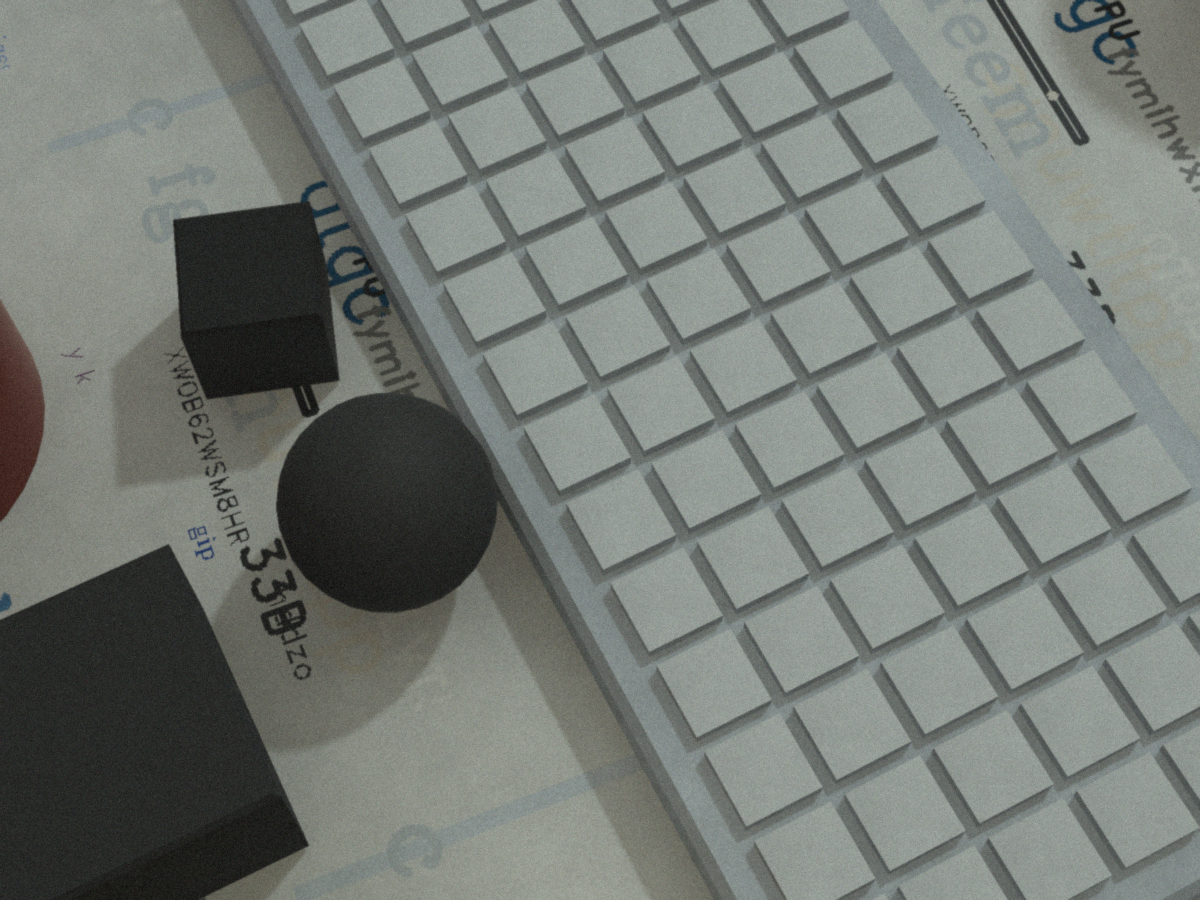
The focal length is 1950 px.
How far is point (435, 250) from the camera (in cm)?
40.9
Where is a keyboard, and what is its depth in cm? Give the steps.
Pixel: (789, 430)
Edges: (525, 551), (1065, 259)
Apparent span = sqrt((1065 - 525)^2 + (551 - 259)^2) = 614 px
Physical span ≈ 13.0 cm
Distance from the camera = focal length * physical span / apparent span = 1950 * 13.0 / 614 = 41.3 cm
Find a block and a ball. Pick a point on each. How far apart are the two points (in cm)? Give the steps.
Block: at (255, 300), depth ≈ 39.1 cm
Ball: at (386, 502), depth ≈ 35.8 cm
Gap across the image ≈ 5.0 cm
Depth gap = 39.1 - 35.8 = 3.3 cm
Straight-line distance = sqrt(gap across the image^2 + depth gap^2) = sqrt(5.0^2 + 3.3^2) = 6.0 cm
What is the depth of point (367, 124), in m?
0.424
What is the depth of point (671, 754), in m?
0.364
